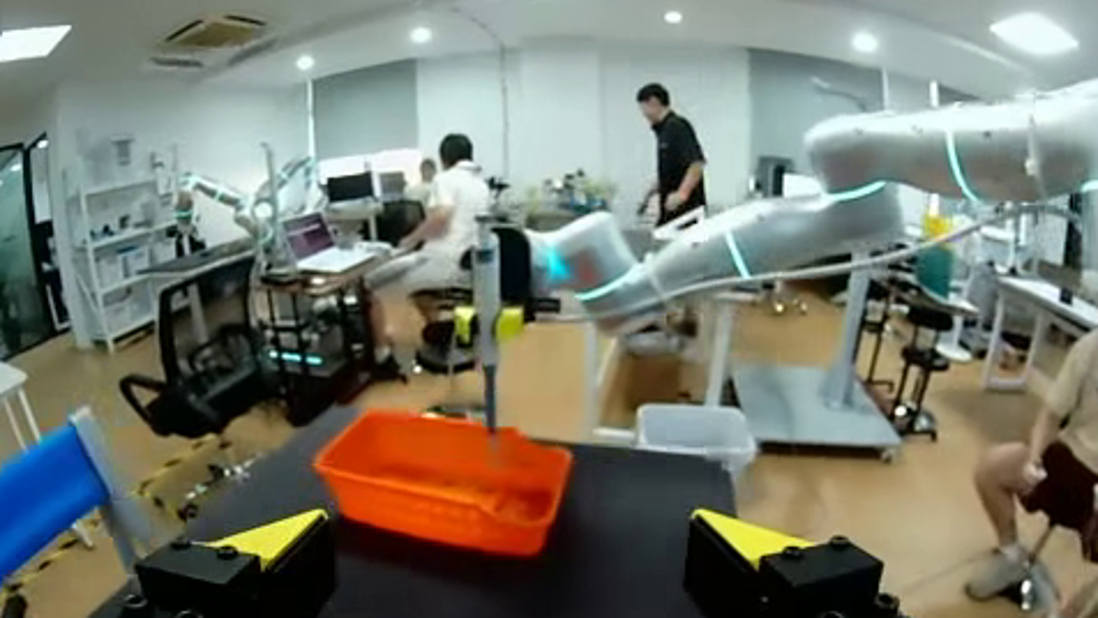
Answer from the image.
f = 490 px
Along its longest axis, the orange bin near <499, 478> measures 31.3 cm.
